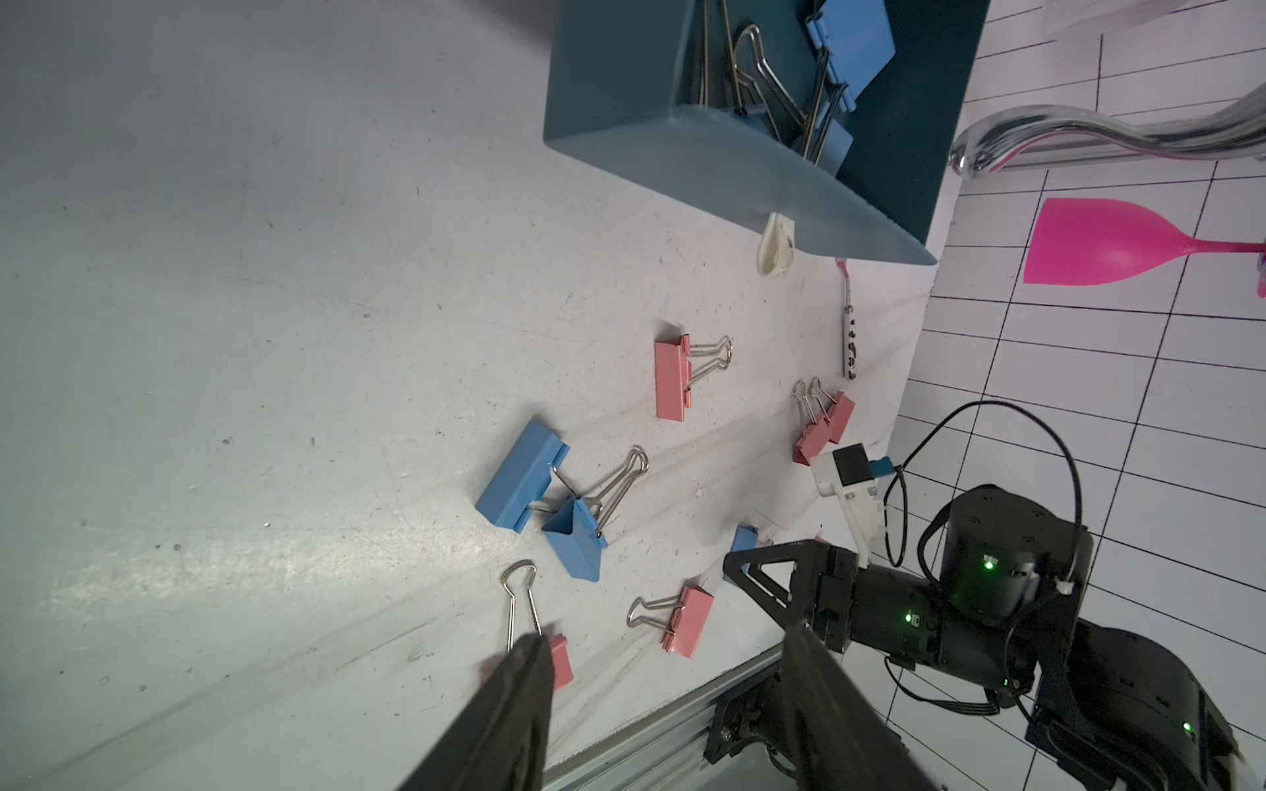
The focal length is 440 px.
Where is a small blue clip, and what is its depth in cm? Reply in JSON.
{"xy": [521, 482], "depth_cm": 22.9}
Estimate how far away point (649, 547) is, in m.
0.338
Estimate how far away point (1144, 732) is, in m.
0.232
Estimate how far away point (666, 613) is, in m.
0.371
